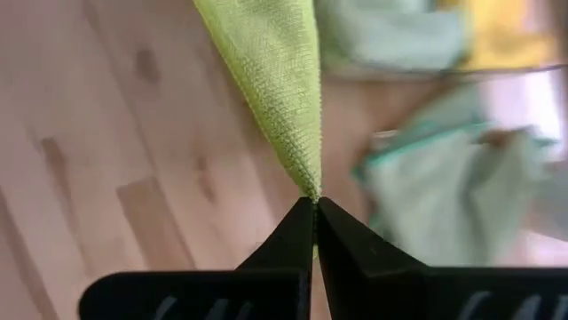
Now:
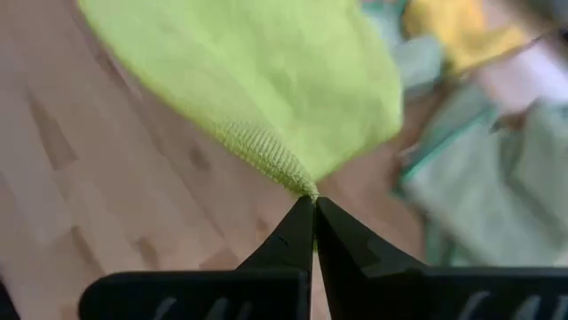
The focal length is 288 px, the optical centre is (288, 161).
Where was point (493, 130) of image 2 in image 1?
[472, 142]
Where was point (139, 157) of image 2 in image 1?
[68, 35]
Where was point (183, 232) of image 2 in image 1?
[106, 145]
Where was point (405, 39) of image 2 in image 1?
[431, 6]
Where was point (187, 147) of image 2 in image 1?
[136, 44]
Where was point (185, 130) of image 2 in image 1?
[139, 21]
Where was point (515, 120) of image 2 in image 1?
[496, 138]
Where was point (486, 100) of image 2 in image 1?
[480, 109]
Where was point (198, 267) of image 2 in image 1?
[115, 189]
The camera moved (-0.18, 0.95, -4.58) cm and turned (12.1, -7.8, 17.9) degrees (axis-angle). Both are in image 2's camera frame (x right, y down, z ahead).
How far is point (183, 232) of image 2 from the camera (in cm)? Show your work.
Match in image 1: (106, 145)
Lens distortion: small
Without the rotation = (106, 145) rotated by (-12.1, 7.8, -17.9) degrees = (165, 253)
Parallax in y = 253 - 232 = 21 px
Pixels from centre = 253 - 161 = 92 px
Depth = (focal length · move down - pixels from centre · move ahead) / parallax = (288 · 0.95 - 92 · (-4.58)) / 21 = (273.6 - (-421.36)) / 21 = 694.96 / 21 = 33.1 cm
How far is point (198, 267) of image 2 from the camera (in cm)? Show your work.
Match in image 1: (115, 189)
Lens distortion: small
Without the rotation = (115, 189) rotated by (-12.1, 7.8, -17.9) degrees = (181, 294)
Parallax in y = 294 - 267 = 27 px
Pixels from centre = 294 - 161 = 133 px
Depth = (focal length · move down - pixels from centre · move ahead) / parallax = (288 · 0.95 - 133 · (-4.58)) / 27 = (273.6 - (-609.14)) / 27 = 882.74 / 27 = 32.7 cm
